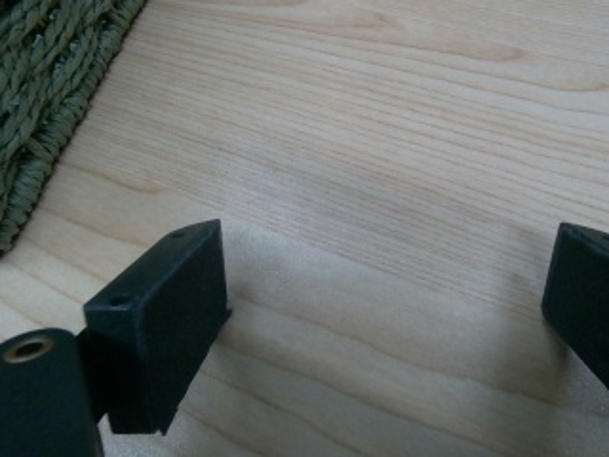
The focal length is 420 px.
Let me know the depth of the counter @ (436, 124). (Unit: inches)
Roughly 4.9 inches from the viewpoint.
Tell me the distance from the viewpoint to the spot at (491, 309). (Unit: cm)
It's about 9.7 centimetres away.
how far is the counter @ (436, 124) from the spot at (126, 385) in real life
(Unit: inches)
That's roughly 4.2 inches.
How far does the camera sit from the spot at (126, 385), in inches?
Somewhere near 2.5 inches.
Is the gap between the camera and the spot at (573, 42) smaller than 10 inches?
Yes
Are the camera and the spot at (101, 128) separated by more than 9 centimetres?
Yes
